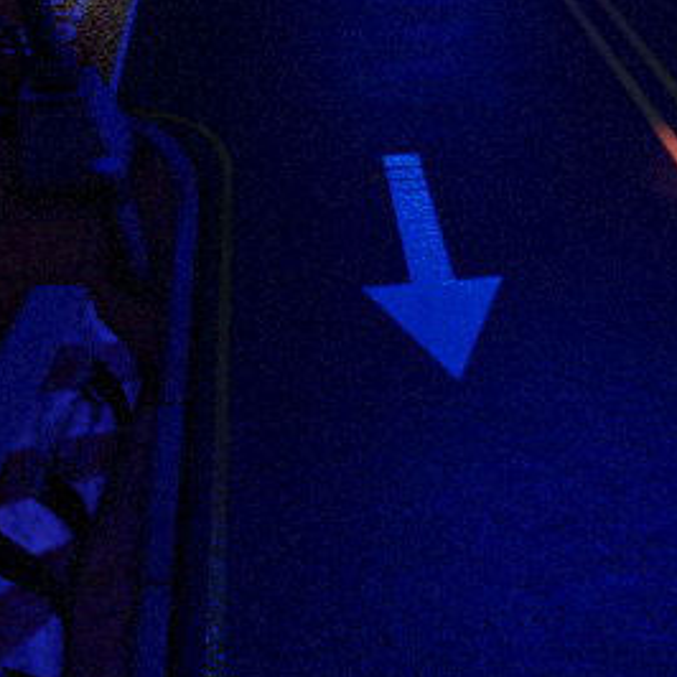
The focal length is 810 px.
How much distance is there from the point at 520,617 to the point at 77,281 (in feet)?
13.1

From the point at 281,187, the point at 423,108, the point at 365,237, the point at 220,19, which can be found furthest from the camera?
the point at 220,19

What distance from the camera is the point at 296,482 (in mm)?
5245

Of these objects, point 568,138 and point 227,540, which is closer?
point 227,540

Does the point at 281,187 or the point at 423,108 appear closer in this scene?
the point at 281,187

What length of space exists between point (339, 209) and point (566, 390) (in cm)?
271

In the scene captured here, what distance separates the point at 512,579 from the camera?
4.70 m

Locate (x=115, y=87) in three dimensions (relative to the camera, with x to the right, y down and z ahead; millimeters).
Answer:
(-2315, -2692, 8855)

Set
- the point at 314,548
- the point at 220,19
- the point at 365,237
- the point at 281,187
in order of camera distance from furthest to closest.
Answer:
the point at 220,19, the point at 281,187, the point at 365,237, the point at 314,548

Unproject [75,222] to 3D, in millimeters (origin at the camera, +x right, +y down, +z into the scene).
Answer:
(-2090, -967, 6888)

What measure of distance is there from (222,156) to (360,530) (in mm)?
4273

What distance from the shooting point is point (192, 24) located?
9.96m

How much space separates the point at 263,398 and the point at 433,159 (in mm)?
3279

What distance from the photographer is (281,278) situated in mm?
6606

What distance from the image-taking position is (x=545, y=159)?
304 inches

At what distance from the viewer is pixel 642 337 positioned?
235 inches

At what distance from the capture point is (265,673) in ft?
14.6

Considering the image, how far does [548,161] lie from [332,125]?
2.22 m

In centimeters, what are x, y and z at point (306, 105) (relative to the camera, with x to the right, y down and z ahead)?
(-30, -247, 852)

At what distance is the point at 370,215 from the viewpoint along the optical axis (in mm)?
7159

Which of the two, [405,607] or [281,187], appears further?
[281,187]

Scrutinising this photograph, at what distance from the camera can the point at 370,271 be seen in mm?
6629

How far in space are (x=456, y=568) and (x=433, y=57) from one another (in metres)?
6.47
